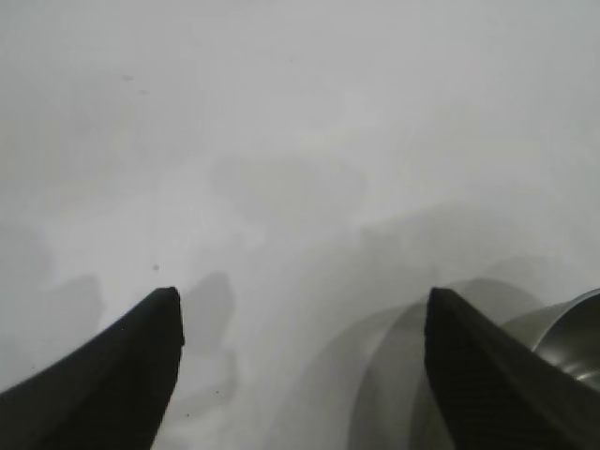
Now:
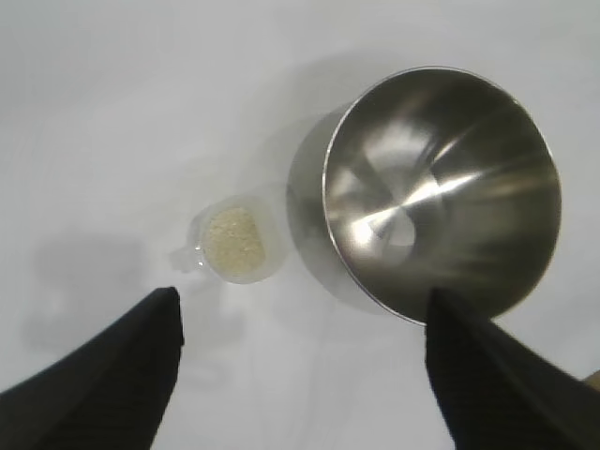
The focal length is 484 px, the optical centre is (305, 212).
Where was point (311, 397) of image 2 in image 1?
out of view
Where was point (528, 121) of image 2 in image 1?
out of view
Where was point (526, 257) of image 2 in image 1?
out of view
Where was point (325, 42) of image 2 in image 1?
[405, 197]
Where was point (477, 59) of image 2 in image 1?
[576, 237]
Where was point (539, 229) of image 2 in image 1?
out of view
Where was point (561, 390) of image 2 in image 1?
on the gripper
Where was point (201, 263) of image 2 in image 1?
out of view
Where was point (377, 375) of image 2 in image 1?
out of view
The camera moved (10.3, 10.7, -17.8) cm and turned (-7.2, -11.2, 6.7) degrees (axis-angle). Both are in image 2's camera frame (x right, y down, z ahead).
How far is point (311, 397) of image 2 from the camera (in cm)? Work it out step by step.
In image 1: out of view, so can't triangulate
Depth ≈ 43.6 cm
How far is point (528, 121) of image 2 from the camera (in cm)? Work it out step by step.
In image 1: out of view, so can't triangulate
Depth ≈ 41.3 cm
